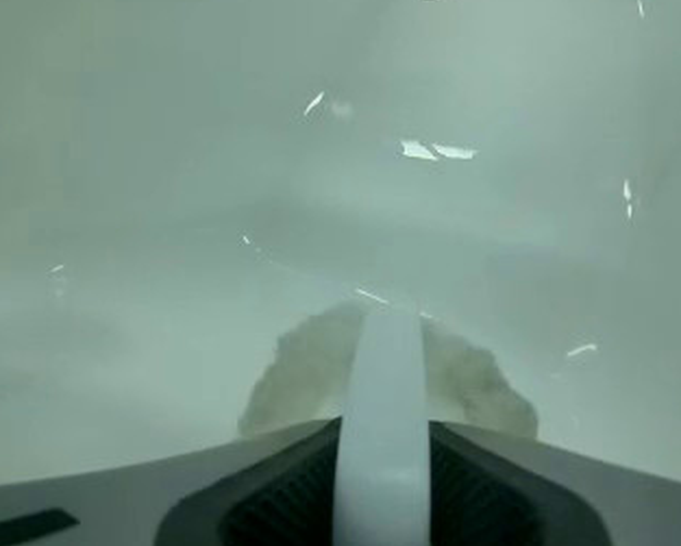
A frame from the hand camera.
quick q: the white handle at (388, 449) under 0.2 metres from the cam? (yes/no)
yes
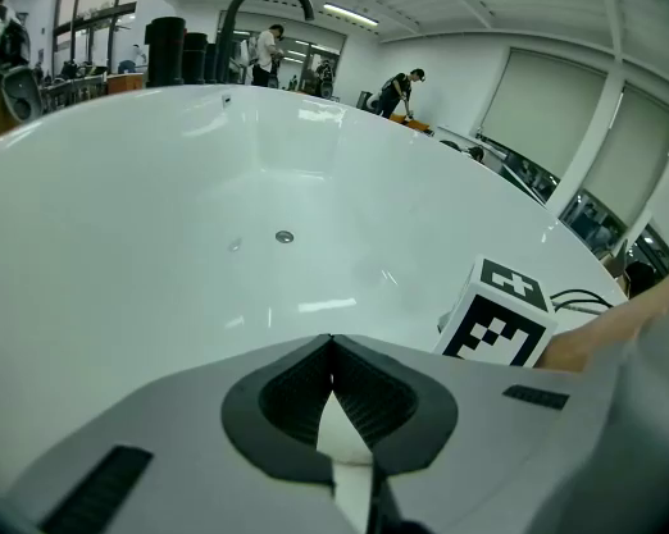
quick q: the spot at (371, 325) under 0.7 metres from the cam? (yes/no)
yes
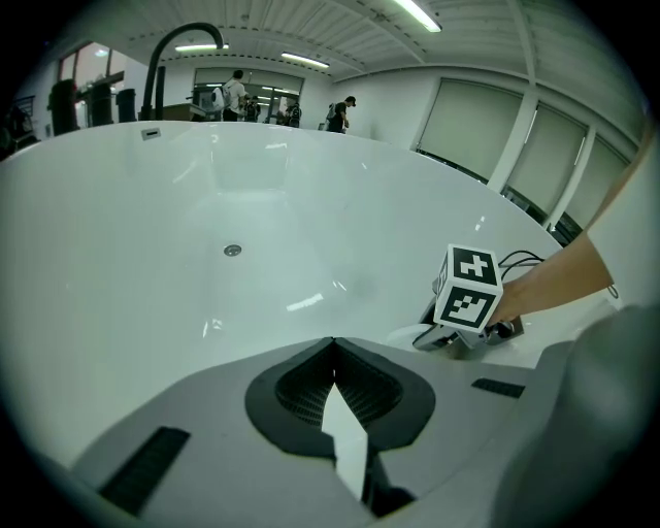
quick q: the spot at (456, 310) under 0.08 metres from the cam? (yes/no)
no
